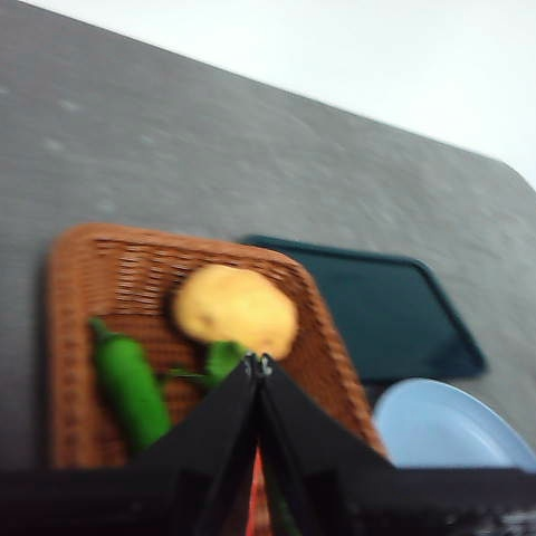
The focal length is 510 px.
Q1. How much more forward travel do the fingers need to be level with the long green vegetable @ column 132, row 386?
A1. I'd say 0.144 m.

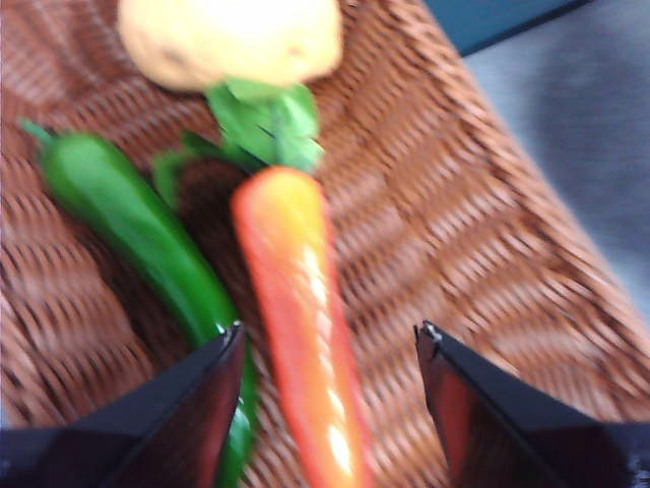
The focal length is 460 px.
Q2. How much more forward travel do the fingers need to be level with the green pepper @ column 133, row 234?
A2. I'd say 0.064 m.

